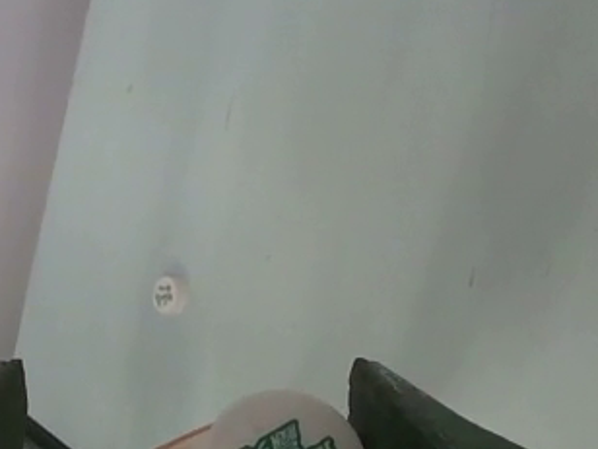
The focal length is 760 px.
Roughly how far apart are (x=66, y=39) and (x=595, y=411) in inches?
25.43

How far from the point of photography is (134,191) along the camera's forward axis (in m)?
0.650

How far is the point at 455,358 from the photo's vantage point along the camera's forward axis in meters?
0.423

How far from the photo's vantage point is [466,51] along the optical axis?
45.5 cm

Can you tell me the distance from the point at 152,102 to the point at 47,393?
294mm

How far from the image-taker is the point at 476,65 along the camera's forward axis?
44.9 centimetres

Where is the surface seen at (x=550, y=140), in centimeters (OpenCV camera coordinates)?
(12.6, -4.1, 41.2)

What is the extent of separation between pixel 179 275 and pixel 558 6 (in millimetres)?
320

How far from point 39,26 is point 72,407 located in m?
0.395

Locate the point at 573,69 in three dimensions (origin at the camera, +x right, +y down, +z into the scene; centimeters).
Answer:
(13.6, -7.7, 41.1)

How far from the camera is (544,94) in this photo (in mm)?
419

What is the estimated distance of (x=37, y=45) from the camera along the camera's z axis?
780 millimetres

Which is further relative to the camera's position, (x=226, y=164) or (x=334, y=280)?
(x=226, y=164)

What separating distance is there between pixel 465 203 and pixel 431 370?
0.094 metres

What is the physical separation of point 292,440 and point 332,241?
367 mm

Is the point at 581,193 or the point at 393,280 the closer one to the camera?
the point at 581,193

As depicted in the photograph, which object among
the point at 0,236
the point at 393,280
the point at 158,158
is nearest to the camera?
the point at 393,280

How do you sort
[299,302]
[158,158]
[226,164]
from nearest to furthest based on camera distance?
[299,302]
[226,164]
[158,158]

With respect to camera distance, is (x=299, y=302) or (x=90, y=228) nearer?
(x=299, y=302)

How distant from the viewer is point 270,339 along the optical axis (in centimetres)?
51.6

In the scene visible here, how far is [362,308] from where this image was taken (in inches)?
18.48

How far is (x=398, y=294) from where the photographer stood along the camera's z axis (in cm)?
45.4

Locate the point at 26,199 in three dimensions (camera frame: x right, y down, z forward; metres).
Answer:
(-0.295, -0.028, 0.798)
